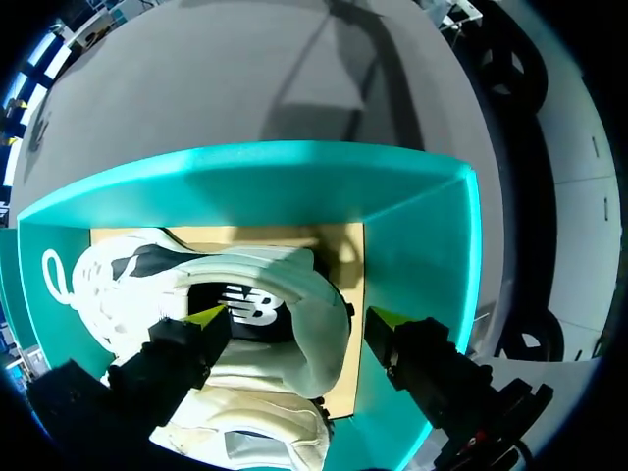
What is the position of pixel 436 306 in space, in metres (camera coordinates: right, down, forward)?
(0.070, 0.039, 0.090)

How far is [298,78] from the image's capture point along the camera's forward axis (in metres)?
0.202

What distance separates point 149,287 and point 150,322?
23 millimetres

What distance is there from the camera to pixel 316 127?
0.204 meters

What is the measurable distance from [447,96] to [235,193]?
1.175 feet

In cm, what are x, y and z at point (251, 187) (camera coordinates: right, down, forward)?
(-2.2, -1.9, 8.2)

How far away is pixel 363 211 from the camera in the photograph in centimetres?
14.7

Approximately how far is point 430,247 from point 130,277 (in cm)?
17.7

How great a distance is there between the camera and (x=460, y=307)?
7.1 centimetres

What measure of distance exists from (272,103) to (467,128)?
0.981 feet

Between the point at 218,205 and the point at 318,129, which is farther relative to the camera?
the point at 318,129

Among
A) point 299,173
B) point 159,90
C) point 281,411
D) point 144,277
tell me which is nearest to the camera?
point 299,173

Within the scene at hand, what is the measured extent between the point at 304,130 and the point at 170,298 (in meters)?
0.197

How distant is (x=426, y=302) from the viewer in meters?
0.099

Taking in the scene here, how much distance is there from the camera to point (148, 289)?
91 millimetres

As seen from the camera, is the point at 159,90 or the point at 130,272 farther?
the point at 159,90

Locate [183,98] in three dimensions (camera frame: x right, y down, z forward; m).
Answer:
(-0.155, -0.173, 0.190)

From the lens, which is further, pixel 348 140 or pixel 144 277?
pixel 348 140

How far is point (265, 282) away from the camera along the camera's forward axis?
0.320ft

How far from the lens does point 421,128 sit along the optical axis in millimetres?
215

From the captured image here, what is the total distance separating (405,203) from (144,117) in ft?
1.056

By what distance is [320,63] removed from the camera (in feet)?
0.669

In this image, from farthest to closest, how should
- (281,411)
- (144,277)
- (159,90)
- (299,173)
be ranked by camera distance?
(159,90) → (281,411) → (144,277) → (299,173)
